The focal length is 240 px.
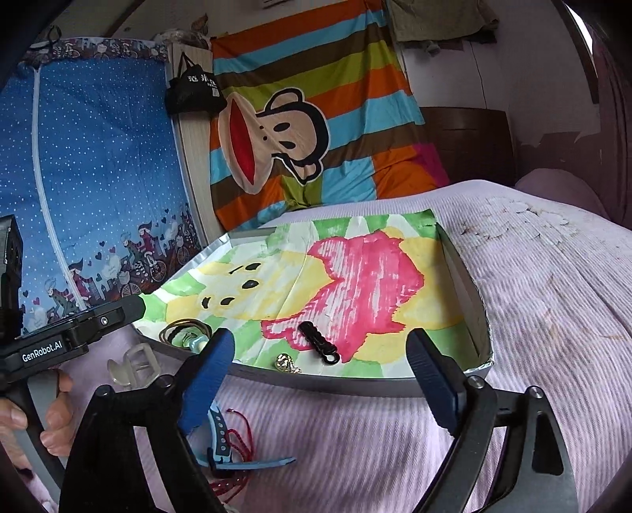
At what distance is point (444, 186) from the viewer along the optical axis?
3.455 feet

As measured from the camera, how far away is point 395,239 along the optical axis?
0.309 meters

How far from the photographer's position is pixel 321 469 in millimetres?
105

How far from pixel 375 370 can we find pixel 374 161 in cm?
120.7

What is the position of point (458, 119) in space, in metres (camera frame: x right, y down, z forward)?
(0.873, -0.914, 1.121)

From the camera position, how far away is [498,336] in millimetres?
151

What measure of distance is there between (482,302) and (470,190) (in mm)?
295

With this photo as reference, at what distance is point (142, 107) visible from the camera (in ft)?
2.336

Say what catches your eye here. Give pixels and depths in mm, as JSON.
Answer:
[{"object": "tray", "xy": [470, 292], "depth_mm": 183}]

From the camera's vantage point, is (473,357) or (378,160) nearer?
(473,357)

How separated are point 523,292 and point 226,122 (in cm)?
157.8

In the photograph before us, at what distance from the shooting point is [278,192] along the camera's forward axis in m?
1.219

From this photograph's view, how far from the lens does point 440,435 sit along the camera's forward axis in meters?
0.102

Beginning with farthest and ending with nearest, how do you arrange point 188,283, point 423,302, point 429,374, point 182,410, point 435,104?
point 435,104 > point 188,283 > point 423,302 > point 429,374 > point 182,410

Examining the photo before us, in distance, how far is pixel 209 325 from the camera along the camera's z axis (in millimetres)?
239

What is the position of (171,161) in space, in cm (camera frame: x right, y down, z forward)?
(-71.9, -51.4, 95.7)

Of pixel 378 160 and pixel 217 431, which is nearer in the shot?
pixel 217 431

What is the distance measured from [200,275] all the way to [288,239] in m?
0.146
